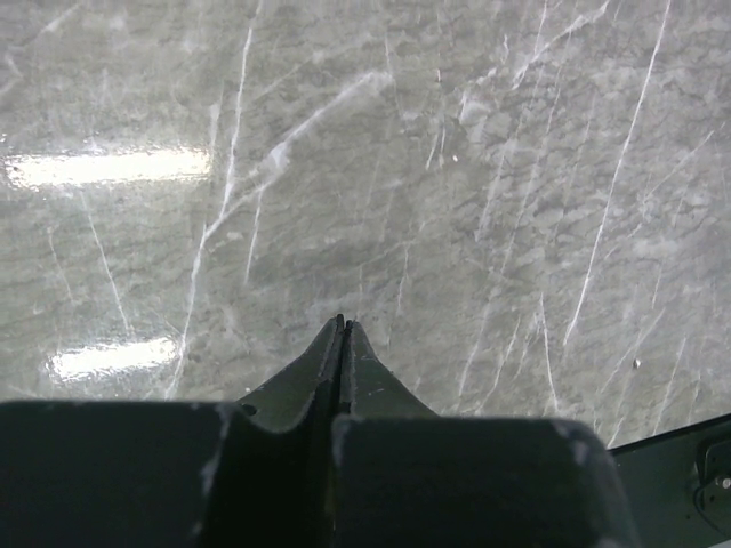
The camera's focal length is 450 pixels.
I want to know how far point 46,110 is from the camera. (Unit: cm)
23.7
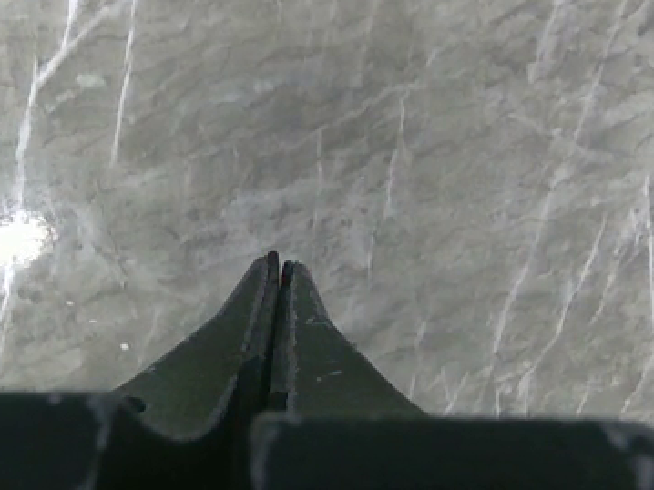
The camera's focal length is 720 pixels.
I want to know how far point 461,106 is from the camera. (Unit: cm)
27.6
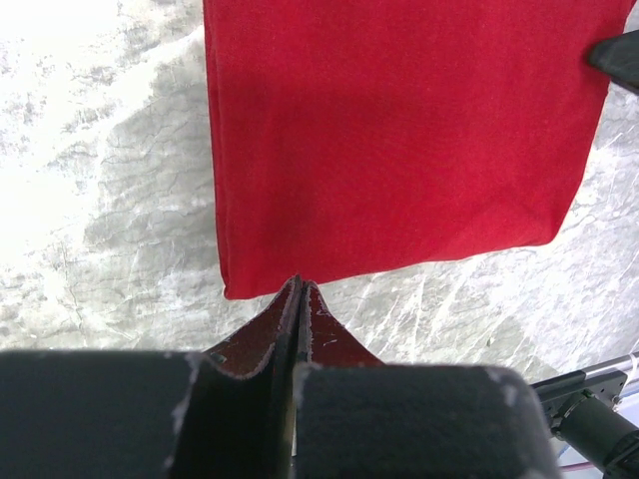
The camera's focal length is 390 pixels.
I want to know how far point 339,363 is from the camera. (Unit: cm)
7.6
